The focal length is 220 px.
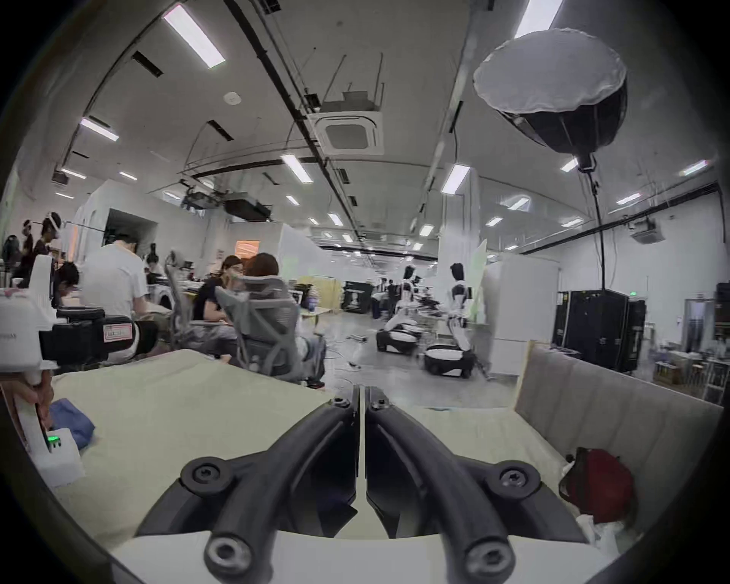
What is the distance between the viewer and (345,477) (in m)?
0.072

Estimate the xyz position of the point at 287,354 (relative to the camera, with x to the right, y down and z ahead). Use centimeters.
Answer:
(-43.8, 35.0, 114.6)

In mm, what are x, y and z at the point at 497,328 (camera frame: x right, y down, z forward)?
(1815, 498, 2599)

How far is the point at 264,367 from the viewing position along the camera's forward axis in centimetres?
109.1

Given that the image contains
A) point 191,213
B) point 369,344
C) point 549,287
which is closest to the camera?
point 549,287

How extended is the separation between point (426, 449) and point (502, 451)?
0.857m

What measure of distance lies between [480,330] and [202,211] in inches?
349.67

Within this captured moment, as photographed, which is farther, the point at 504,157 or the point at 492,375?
the point at 504,157

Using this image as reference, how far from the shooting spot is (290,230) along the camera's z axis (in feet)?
22.832

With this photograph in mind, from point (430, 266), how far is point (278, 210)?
19.342ft

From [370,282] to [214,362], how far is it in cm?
705.3

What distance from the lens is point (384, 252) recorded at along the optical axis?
8.051m

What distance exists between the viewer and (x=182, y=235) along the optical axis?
515.8 centimetres

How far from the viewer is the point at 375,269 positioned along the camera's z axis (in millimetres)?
8088

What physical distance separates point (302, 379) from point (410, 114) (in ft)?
16.448

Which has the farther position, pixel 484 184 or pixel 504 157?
pixel 484 184

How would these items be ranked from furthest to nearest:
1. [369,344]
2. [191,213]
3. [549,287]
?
[191,213]
[369,344]
[549,287]

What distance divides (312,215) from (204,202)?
4.050 m

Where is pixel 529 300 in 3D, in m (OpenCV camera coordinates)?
(2.293, 0.119, 2.459)

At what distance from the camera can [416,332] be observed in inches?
160.71

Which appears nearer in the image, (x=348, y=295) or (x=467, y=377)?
(x=467, y=377)

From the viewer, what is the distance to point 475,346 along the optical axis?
3.254 meters

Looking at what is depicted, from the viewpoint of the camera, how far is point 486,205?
5.830 metres
